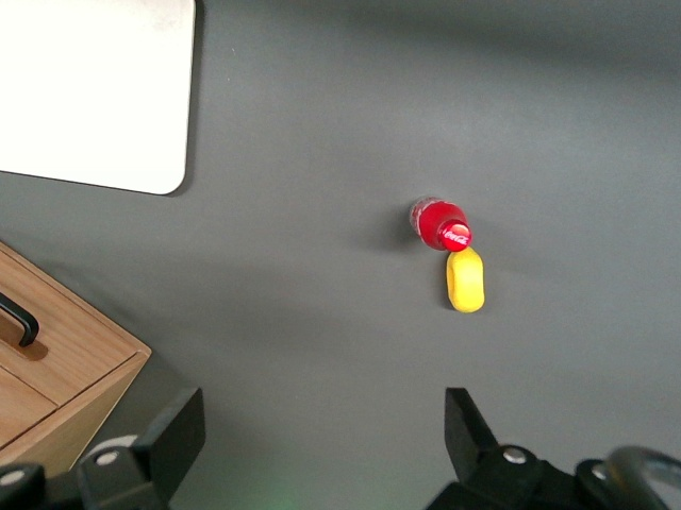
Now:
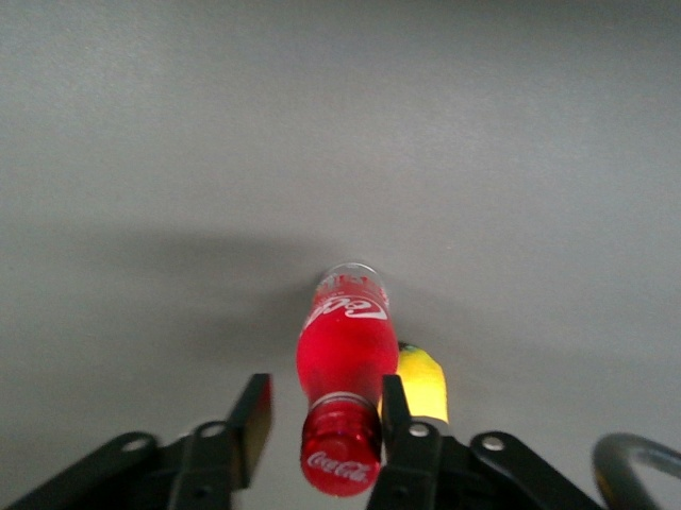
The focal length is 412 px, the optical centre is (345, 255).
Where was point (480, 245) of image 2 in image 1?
[505, 188]
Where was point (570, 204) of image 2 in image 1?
[559, 167]
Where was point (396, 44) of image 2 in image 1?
[465, 72]
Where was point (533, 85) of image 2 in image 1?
[540, 98]
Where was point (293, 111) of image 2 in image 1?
[405, 107]
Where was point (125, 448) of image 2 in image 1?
on the gripper
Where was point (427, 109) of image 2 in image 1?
[480, 109]
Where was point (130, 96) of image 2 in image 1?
[315, 95]
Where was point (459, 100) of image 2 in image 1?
[498, 105]
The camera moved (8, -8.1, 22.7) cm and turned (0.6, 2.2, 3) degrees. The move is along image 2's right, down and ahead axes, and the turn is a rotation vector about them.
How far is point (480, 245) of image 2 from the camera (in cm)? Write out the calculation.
In image 1: (505, 188)
Lens distortion: small
With the camera's turn undone = (505, 188) rotated by (-0.6, -2.2, -3) degrees = (483, 186)
Disparity in y = 186 − 245 = -59 px
Pixels from centre = 186 − 255 = -69 px
Depth = (focal length × move down − pixels from centre × move ahead) / disparity = (412 × (-8.1) − (-69) × 22.7) / (-59) = (-3337.2 − (-1566.3)) / (-59) = -1770.9 / (-59) = 30.0 cm
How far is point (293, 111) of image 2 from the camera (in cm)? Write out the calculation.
In image 1: (405, 107)
Lens distortion: small
With the camera's turn undone = (405, 107) rotated by (-0.6, -2.2, -3) degrees = (381, 110)
Disparity in x = 381 − 293 = 88 px
Pixels from centre = 381 − 345 = 36 px
Depth = (focal length × move right − pixels from centre × move ahead) / disparity = (412 × 8 − 36 × 22.7) / 88 = (3296 − 817.2) / 88 = 2478.8 / 88 = 28.2 cm
